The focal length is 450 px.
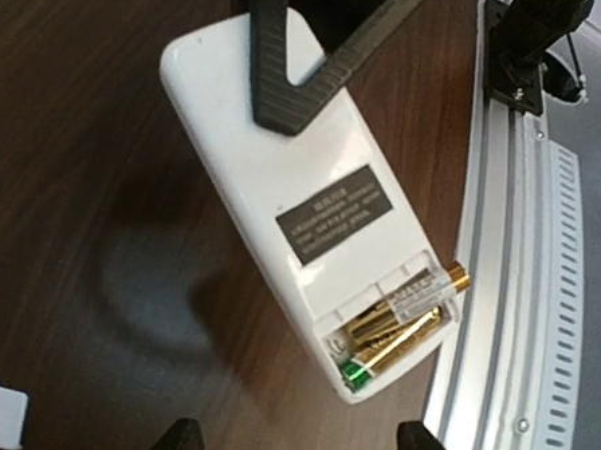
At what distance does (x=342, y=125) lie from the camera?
142 mm

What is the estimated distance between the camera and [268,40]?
0.13 meters

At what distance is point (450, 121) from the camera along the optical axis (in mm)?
380

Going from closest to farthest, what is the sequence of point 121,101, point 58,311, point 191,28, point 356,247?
point 356,247 < point 58,311 < point 121,101 < point 191,28

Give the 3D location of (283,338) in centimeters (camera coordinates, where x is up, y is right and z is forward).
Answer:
(-6.8, -1.0, 26.5)

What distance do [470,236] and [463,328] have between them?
2.92 inches

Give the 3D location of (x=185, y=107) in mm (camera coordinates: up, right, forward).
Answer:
(35, -35, 130)

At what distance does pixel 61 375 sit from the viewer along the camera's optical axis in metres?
0.23

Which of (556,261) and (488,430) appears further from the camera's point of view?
(556,261)

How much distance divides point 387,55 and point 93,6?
28.3 cm

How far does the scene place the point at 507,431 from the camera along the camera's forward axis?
0.26 metres

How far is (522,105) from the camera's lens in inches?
15.95

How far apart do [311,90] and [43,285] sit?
0.690 feet

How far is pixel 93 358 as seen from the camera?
234 mm

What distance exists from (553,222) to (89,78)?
40.7 cm

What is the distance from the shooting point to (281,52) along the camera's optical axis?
130mm

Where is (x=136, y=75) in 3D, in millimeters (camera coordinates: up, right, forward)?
(118, -130, 328)

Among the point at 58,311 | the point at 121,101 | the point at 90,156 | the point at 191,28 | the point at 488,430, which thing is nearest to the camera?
the point at 58,311

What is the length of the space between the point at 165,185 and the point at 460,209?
221 mm

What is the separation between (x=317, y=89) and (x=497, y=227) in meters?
0.26

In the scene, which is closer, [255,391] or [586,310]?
[255,391]

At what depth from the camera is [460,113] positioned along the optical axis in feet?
1.28

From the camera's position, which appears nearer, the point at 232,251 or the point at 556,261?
the point at 232,251
